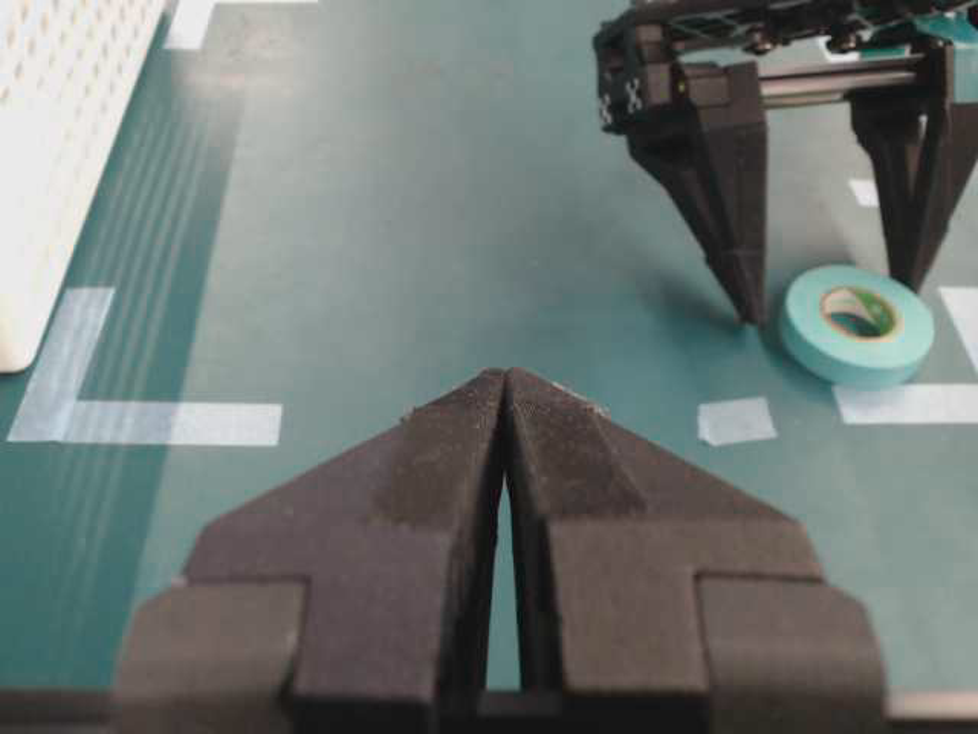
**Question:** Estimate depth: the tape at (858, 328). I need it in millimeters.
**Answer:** 360 millimeters

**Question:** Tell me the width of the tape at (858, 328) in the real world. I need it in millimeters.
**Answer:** 51 millimeters

